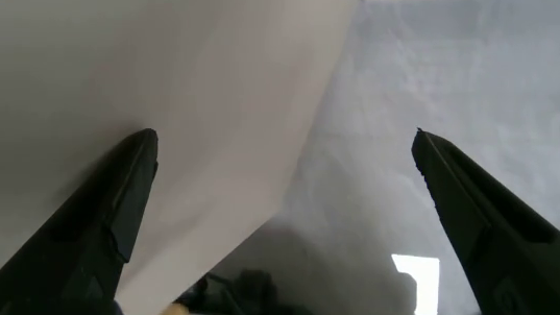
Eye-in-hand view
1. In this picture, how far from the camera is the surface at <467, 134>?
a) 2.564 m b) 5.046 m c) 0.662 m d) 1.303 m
c
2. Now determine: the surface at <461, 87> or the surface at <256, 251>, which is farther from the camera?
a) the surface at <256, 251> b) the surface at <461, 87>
a
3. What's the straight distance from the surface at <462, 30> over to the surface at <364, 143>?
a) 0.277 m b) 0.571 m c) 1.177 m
a
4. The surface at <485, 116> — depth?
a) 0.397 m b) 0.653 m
b
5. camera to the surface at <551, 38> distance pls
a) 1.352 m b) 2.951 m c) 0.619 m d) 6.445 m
c
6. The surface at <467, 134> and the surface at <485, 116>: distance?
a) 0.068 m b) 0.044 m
b
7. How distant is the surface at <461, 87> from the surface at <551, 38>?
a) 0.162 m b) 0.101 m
a
